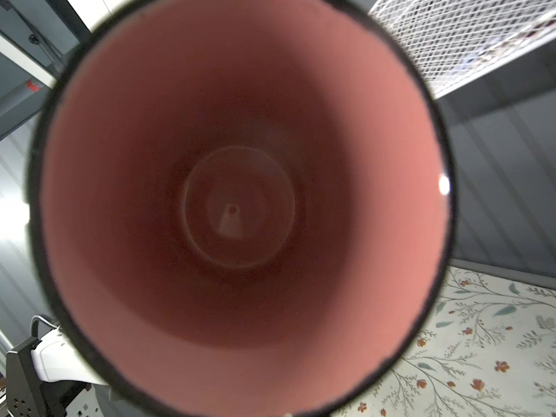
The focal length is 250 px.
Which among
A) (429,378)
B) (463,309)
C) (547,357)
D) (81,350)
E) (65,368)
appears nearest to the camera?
(81,350)

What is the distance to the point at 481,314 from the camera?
454mm

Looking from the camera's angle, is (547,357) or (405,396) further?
(405,396)

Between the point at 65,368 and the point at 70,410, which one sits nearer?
the point at 65,368

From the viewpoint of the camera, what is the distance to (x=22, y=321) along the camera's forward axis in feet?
2.012

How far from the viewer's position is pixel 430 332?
48.7 cm

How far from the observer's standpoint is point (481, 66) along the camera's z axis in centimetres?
20.4

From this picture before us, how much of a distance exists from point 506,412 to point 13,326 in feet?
3.304

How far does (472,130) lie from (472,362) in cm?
31.6

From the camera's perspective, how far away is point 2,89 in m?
1.640

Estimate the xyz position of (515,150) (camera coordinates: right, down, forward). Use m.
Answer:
(0.317, -0.073, 0.374)

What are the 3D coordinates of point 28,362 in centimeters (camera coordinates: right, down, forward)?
(-34.3, 19.8, 32.0)

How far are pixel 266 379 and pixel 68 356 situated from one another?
0.405 m

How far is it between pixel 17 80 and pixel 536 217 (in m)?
2.717

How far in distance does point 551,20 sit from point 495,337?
40.0 cm

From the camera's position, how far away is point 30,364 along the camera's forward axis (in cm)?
32.2

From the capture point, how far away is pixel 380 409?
0.429m

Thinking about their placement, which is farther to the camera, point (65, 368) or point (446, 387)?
point (446, 387)

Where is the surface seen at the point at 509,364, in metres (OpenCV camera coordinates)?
(0.307, 0.195, 0.375)

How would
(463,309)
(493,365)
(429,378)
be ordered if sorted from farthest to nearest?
(463,309), (429,378), (493,365)

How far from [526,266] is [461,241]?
0.106 m

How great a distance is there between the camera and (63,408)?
1.164ft

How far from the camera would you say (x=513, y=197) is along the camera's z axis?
1.379 ft
